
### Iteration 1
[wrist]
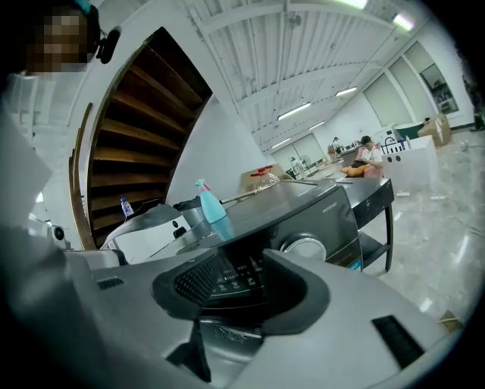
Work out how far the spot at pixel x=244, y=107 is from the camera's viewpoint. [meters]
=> About 2.14 m.
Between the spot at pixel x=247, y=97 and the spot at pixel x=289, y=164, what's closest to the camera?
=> The spot at pixel x=247, y=97.
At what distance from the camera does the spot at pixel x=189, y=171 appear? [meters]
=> 1.73 m or so.
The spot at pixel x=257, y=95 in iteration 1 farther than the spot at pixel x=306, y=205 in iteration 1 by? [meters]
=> Around 1.91 m deeper.

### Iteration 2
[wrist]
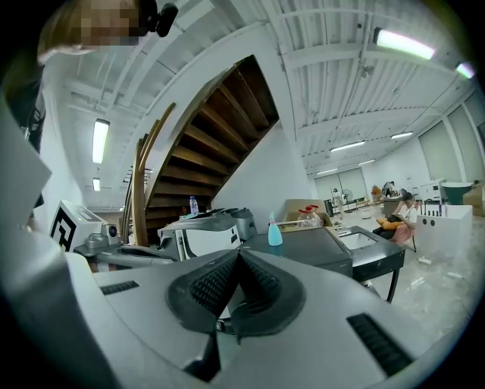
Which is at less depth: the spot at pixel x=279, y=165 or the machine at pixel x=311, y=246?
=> the machine at pixel x=311, y=246
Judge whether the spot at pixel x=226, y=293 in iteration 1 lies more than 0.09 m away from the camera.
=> Yes.
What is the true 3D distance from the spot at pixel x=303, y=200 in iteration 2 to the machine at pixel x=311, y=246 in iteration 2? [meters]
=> Best guess: 1.35 m.
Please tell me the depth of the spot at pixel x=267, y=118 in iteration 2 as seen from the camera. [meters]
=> That's 1.85 m.
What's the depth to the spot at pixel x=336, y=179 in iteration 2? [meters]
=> Close to 4.75 m.
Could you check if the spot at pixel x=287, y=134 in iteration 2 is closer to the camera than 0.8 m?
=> No.
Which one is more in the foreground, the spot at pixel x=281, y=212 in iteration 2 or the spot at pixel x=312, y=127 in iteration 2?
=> Looks like the spot at pixel x=281, y=212 in iteration 2.
